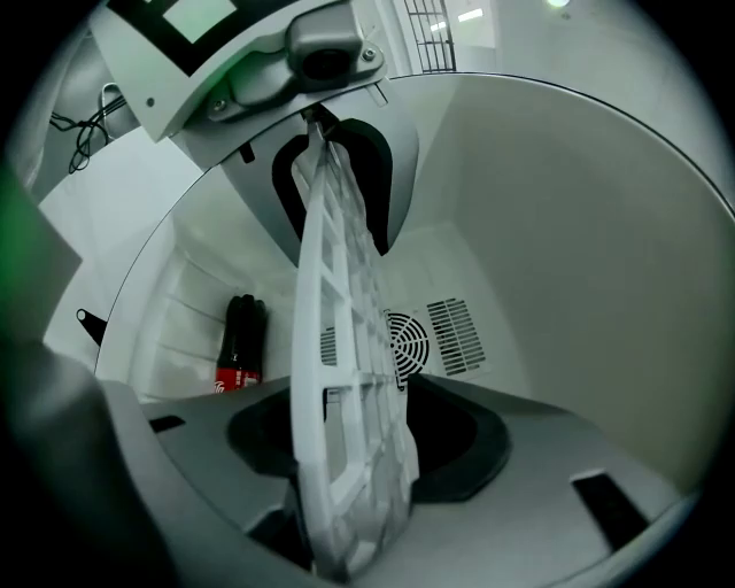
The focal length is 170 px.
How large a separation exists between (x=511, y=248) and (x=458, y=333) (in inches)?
4.30

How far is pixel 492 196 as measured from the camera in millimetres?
144

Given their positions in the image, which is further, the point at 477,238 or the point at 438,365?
the point at 477,238

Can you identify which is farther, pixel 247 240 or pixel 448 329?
pixel 247 240

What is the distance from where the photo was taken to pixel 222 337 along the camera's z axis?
0.704 ft

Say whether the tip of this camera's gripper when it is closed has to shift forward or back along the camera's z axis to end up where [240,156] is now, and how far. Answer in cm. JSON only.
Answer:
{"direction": "back", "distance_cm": 4.4}

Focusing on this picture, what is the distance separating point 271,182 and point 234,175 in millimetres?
21

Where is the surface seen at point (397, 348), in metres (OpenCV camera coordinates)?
(0.034, 0.064, 0.186)

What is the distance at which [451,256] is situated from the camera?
234mm

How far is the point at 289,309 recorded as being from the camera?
0.27m

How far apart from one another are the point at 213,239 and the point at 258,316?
0.467ft

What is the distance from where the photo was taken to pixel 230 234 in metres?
0.21

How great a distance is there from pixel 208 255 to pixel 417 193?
32.9 centimetres

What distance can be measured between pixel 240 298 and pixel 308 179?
202 mm

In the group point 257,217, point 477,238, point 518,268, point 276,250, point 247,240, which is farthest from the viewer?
point 276,250

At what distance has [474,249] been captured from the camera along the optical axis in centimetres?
21.7

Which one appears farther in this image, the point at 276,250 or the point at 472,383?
the point at 276,250

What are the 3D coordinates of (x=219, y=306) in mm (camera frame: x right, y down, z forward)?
(-232, 23, 224)

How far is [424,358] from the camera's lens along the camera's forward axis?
179 mm

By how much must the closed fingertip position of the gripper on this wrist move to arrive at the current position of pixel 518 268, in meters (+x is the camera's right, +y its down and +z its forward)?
(0.155, -0.076, 0.031)

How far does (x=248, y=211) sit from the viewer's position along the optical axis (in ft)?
0.64

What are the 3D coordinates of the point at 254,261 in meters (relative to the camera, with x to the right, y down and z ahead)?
(-0.197, -0.053, 0.269)

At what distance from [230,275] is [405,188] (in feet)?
1.00

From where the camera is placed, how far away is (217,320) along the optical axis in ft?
0.70

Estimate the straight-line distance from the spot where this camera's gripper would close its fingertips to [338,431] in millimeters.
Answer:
124

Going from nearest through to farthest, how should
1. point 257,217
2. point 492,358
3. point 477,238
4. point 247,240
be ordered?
point 257,217, point 492,358, point 477,238, point 247,240

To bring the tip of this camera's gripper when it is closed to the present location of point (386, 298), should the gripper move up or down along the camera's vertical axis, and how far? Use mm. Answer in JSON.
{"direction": "up", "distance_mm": 44}
